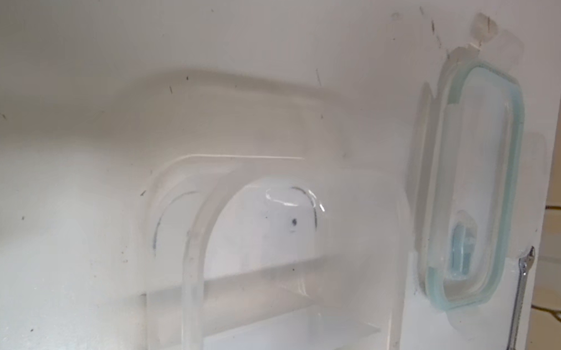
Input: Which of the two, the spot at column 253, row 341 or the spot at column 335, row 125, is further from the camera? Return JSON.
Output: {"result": "spot at column 335, row 125"}
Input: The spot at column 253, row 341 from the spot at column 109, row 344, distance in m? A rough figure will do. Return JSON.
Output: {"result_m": 0.09}
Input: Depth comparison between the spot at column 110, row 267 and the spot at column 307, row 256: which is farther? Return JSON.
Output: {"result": "spot at column 307, row 256"}
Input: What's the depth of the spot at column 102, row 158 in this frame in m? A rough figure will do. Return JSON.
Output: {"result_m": 0.15}
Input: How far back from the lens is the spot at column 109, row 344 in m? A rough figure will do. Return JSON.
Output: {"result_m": 0.15}
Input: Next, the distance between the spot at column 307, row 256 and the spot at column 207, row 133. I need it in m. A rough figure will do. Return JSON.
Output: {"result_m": 0.10}
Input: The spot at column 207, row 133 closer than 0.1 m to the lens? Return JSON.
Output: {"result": false}
